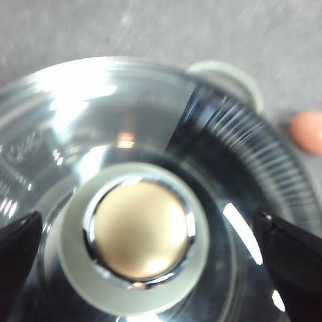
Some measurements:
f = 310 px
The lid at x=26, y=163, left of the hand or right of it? left
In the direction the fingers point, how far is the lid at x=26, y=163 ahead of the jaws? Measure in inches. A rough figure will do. 4
